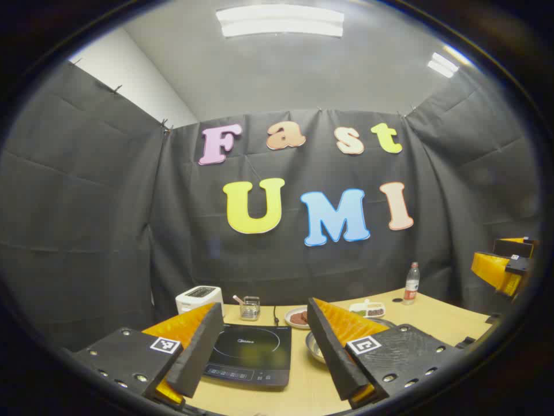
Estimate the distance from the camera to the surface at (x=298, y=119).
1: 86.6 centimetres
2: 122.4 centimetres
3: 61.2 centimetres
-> 2: 122.4 centimetres
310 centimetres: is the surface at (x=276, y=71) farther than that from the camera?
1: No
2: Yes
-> 1: No
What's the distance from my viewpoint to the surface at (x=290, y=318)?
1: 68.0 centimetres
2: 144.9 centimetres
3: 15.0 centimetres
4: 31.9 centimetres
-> 1: 68.0 centimetres
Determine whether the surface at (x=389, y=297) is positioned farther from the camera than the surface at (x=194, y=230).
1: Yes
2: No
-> 2: No
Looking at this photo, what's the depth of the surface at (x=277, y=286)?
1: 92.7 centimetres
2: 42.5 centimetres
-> 1: 92.7 centimetres
